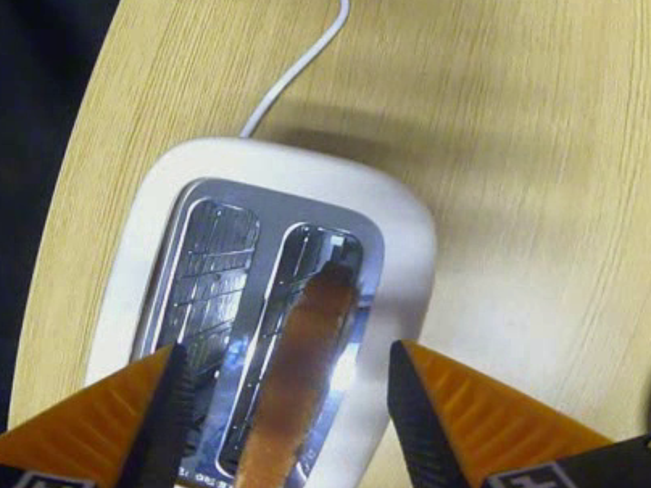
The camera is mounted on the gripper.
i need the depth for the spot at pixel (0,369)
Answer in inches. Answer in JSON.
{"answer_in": 27}
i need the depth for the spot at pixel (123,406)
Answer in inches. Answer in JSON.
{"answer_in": 5}
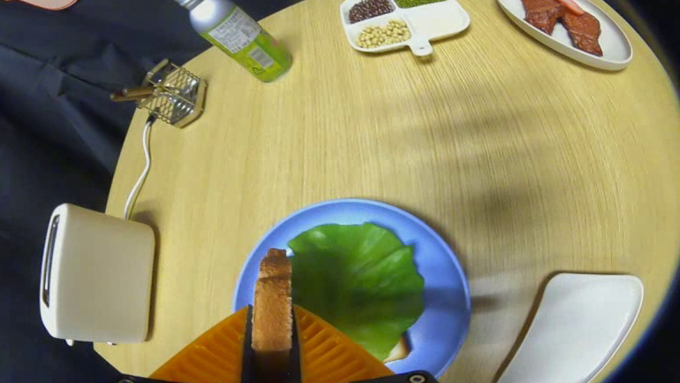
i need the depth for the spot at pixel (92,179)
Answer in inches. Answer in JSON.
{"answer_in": 29}
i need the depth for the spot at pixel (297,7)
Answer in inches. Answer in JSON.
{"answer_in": 18}
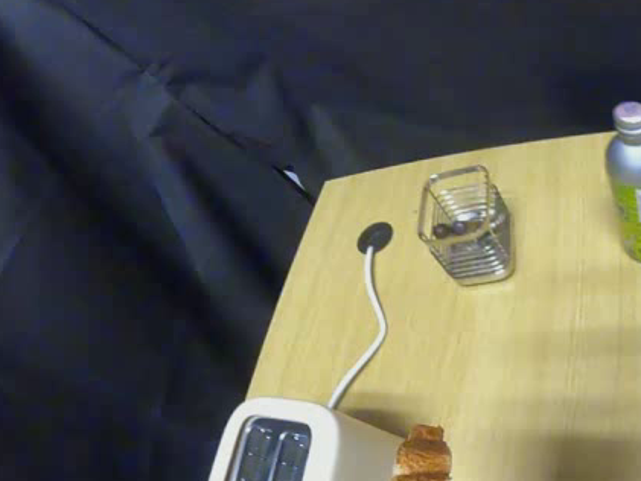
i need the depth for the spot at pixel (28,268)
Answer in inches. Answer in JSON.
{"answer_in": 29}
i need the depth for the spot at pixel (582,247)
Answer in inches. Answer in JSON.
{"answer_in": 19}
